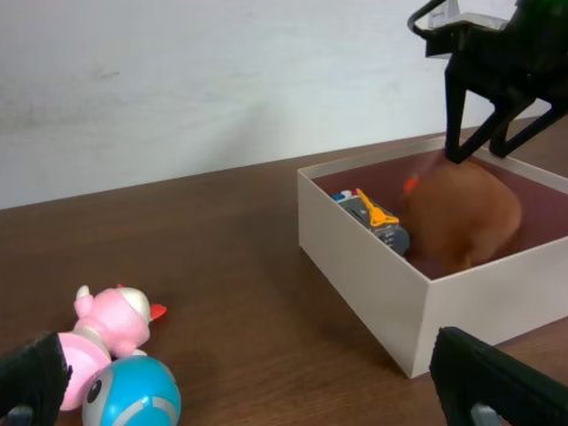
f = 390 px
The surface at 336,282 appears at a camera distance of 366 millimeters.
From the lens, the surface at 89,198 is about 570 millimeters away.
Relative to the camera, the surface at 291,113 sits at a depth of 628 millimeters.
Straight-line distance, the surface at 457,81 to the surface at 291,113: 339 millimeters.
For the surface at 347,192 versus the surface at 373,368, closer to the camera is the surface at 373,368.
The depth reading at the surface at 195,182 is 597 millimeters.
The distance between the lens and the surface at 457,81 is 318 millimeters.
